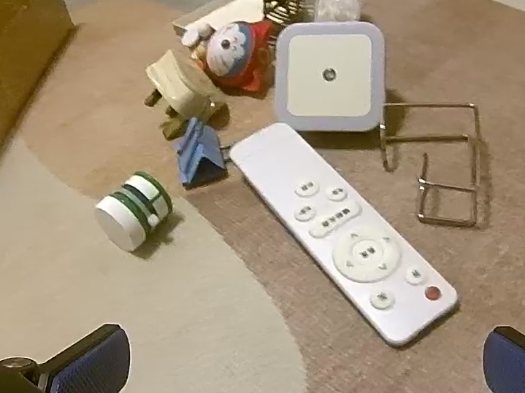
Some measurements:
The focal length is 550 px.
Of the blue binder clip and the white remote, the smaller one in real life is the blue binder clip.
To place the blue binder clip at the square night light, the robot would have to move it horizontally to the right in the image.
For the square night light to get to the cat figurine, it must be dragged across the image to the left.
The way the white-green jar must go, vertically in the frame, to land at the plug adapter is up.
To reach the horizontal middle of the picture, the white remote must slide left.
